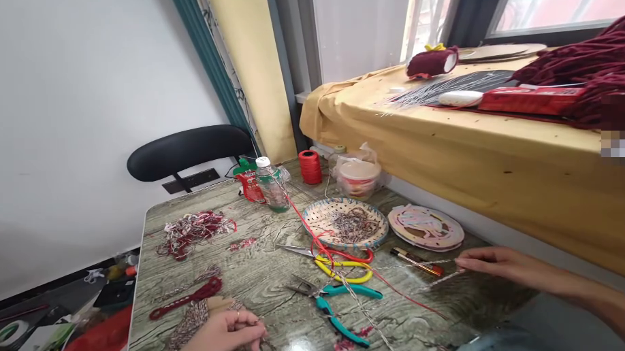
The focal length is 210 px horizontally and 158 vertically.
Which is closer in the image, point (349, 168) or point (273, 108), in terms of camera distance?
point (349, 168)

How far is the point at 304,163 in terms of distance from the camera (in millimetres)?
638

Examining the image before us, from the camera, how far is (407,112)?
0.412 meters

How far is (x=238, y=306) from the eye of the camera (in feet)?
1.272

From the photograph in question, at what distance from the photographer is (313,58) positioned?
21.12 inches

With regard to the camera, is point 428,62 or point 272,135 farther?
point 272,135

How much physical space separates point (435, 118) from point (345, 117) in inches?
7.35

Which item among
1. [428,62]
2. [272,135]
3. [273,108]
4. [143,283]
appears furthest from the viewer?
[272,135]

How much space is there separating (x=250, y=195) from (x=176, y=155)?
0.376m

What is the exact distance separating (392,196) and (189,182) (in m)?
0.875

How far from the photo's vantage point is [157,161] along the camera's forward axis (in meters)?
0.679

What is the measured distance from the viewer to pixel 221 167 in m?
1.034

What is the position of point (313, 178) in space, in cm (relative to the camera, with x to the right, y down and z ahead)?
(0.0, 1.0, 67.4)

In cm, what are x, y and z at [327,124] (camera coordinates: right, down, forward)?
(4.1, -19.4, 62.0)

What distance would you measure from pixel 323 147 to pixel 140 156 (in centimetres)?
66.9

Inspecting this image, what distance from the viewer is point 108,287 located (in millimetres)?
960

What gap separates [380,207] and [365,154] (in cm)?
19.2

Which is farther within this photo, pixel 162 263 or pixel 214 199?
pixel 214 199

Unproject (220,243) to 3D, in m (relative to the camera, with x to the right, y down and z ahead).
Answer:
(-0.232, 0.229, 0.524)

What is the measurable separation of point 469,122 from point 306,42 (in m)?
0.451

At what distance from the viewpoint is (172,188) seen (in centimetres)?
94.2

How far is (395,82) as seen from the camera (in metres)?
0.598

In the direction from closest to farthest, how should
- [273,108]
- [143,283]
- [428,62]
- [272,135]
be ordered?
1. [143,283]
2. [428,62]
3. [273,108]
4. [272,135]
